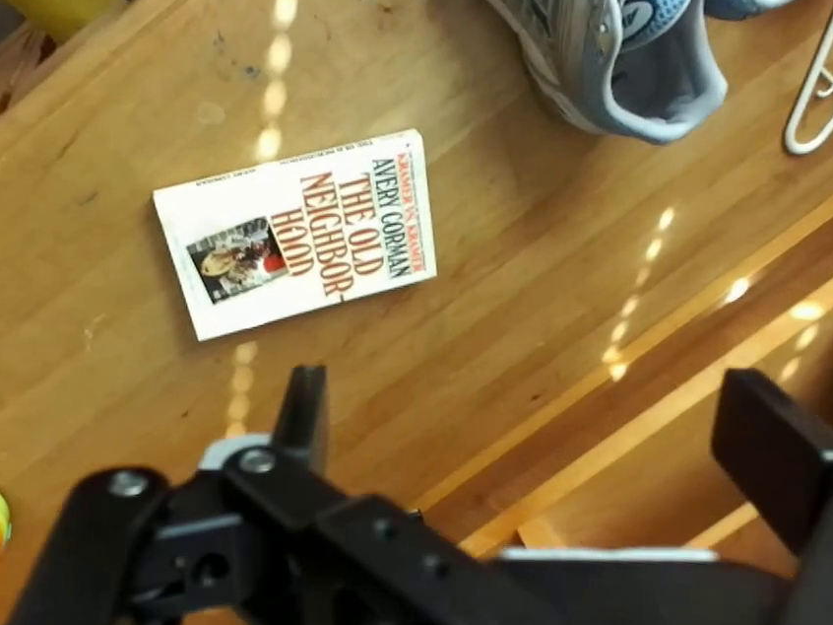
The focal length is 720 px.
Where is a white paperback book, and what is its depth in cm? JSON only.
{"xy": [300, 235], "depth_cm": 49.1}
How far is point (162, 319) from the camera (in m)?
0.516
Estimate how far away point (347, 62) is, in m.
0.459
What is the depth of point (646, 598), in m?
0.089
